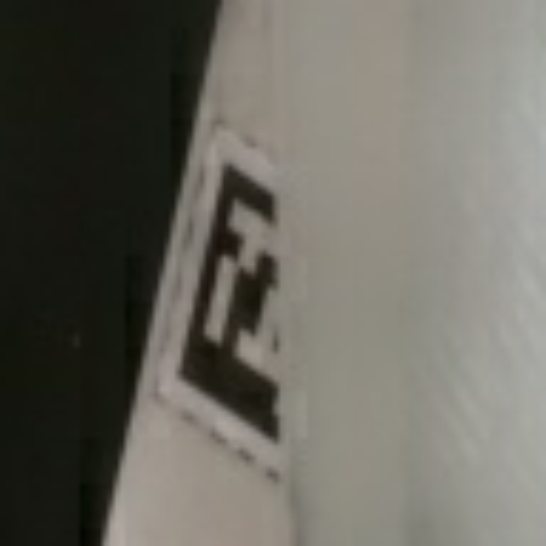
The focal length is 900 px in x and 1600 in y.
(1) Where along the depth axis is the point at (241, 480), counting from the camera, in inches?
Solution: Somewhere near 6 inches.
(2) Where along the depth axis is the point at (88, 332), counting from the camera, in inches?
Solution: Somewhere near 7 inches.
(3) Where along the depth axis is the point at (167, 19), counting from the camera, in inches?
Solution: Somewhere near 6 inches.
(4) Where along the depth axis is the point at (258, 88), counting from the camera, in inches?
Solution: Somewhere near 5 inches.
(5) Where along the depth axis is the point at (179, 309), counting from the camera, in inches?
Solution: Somewhere near 5 inches.
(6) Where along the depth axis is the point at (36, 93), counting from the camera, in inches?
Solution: Somewhere near 6 inches.
